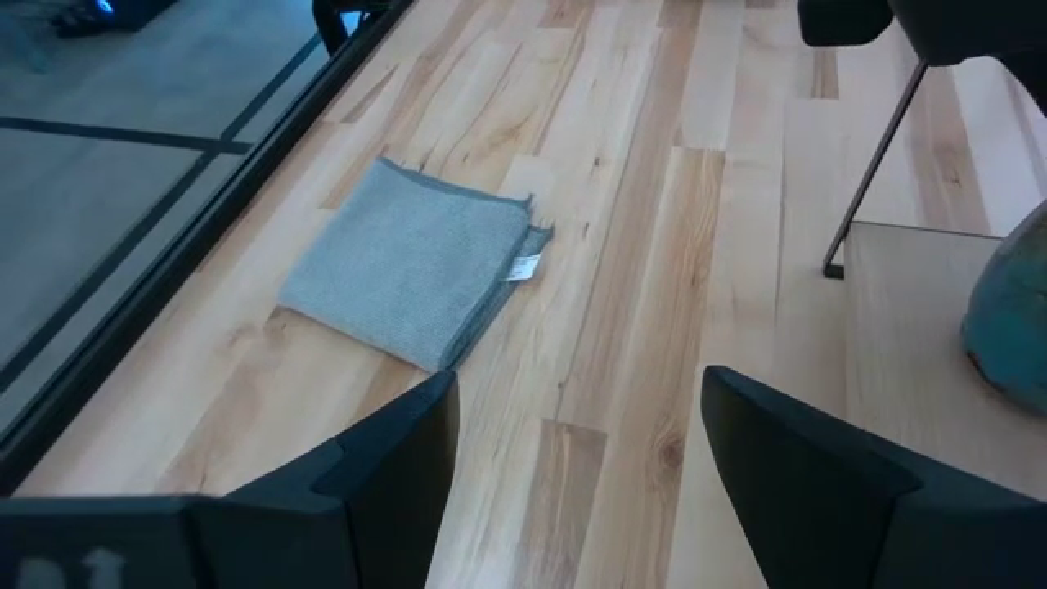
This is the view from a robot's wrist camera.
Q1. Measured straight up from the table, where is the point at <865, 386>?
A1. 4.2 cm.

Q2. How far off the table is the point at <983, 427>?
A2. 4.5 cm.

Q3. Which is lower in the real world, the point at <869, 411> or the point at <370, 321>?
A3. The point at <370, 321>.

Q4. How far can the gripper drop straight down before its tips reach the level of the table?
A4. 20.5 cm.

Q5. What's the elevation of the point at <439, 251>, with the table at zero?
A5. 1.6 cm.

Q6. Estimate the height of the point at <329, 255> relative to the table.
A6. 2.1 cm.

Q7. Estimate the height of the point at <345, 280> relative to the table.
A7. 1.9 cm.

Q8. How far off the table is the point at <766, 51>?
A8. 0.0 cm.

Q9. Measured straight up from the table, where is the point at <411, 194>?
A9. 1.9 cm.

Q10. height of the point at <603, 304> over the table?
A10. 0.0 cm.

